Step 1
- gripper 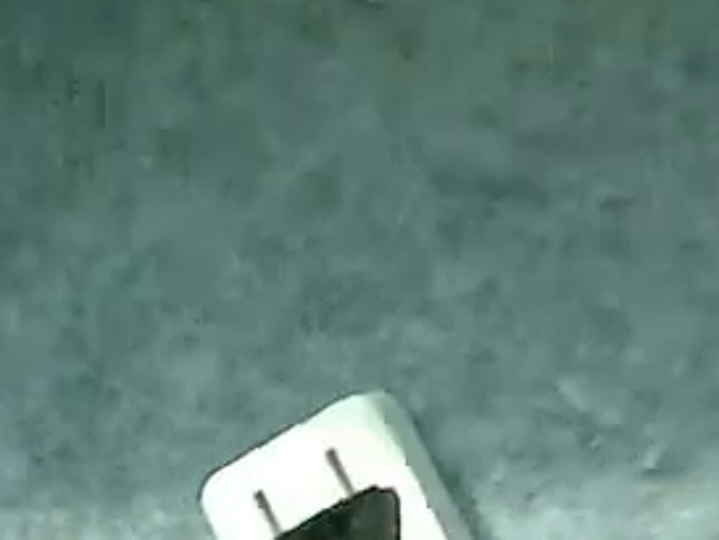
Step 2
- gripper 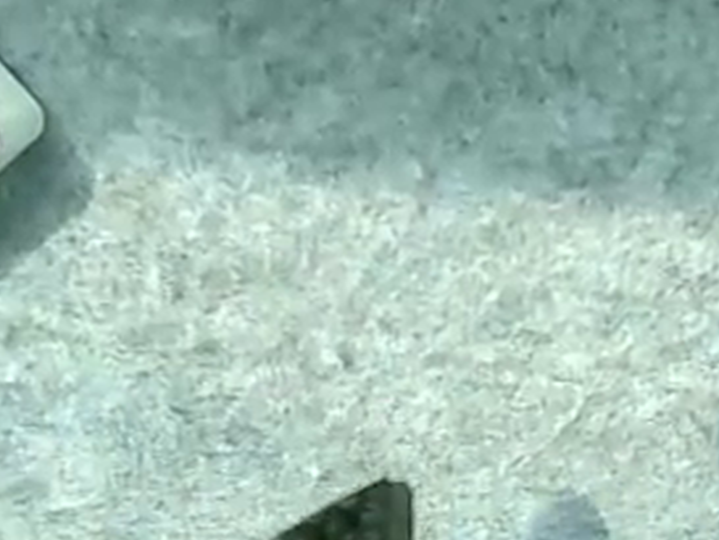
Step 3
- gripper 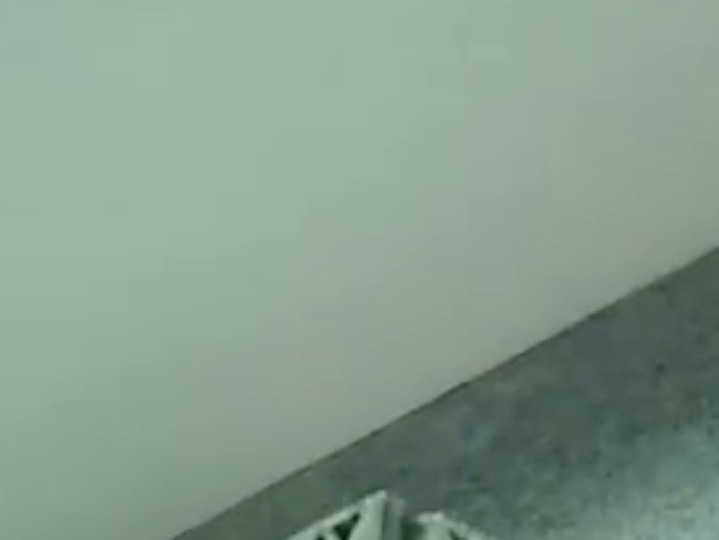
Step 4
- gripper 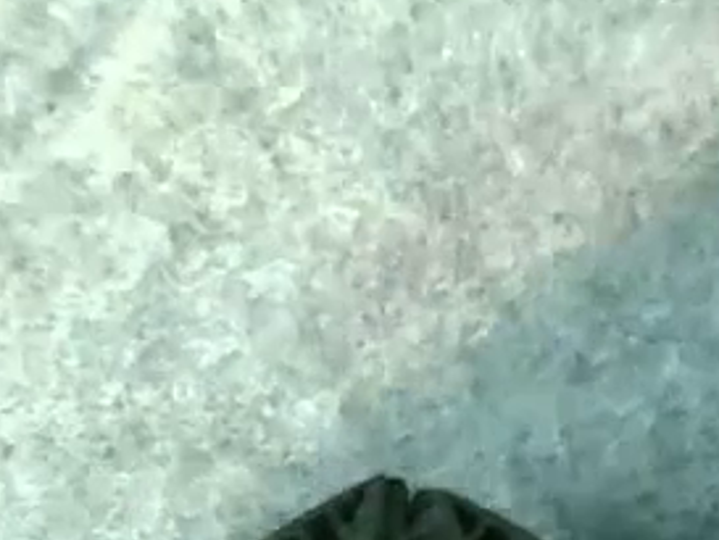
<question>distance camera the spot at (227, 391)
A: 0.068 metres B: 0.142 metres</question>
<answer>B</answer>
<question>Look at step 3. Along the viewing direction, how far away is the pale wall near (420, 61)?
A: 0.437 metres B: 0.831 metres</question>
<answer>A</answer>
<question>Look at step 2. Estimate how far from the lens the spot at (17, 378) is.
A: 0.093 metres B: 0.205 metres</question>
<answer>B</answer>
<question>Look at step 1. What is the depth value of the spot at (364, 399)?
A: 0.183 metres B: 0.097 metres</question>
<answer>A</answer>
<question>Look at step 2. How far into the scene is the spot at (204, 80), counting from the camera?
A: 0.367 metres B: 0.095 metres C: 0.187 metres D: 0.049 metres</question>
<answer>C</answer>
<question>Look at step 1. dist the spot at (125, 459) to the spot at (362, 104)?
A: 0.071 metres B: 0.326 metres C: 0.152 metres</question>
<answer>A</answer>
